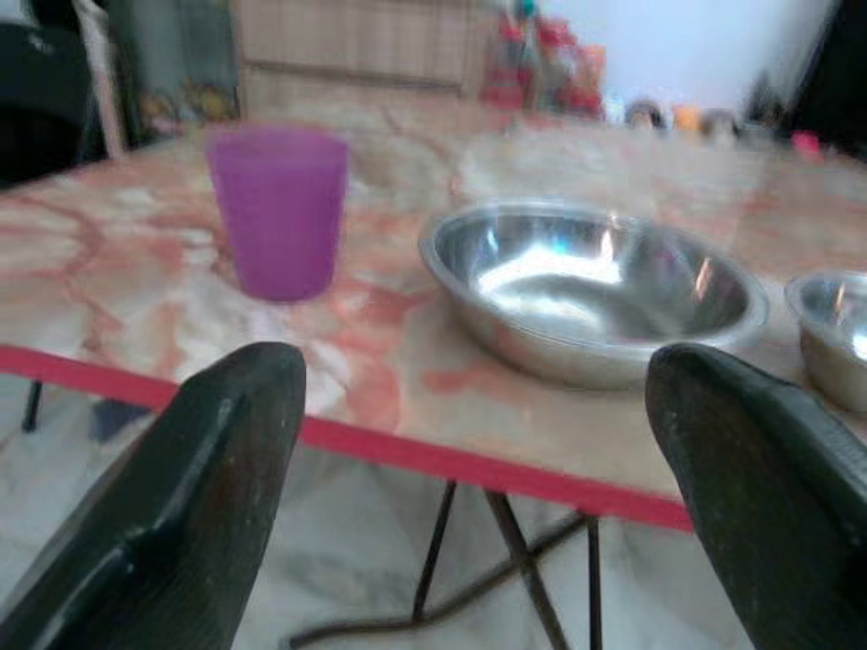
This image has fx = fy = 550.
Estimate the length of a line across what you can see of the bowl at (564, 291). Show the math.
Physical size ≈ 16.4 cm
Endpoints: (422, 259), (752, 335)
Size in pixels = √((752 − 422)² + (335 − 259)²) = 339 px
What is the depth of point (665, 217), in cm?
52.1
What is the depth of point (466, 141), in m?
0.669
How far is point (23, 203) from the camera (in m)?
0.387
